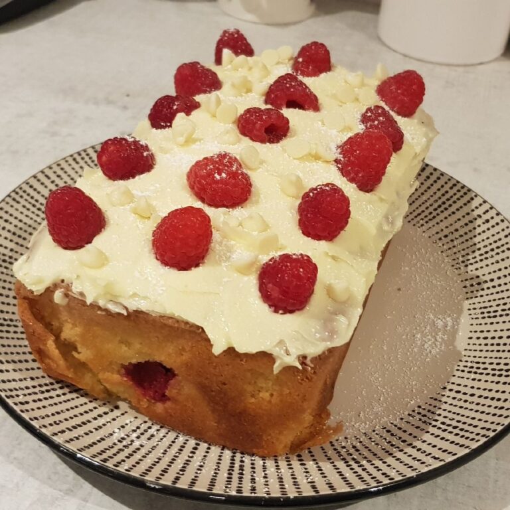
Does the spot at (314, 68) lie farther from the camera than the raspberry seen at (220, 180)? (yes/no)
yes
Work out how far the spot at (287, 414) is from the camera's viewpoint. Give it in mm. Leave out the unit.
315
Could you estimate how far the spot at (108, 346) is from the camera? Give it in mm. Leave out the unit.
325
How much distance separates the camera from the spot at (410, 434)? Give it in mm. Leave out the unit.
321
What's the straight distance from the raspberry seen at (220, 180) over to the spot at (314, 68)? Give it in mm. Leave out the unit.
112
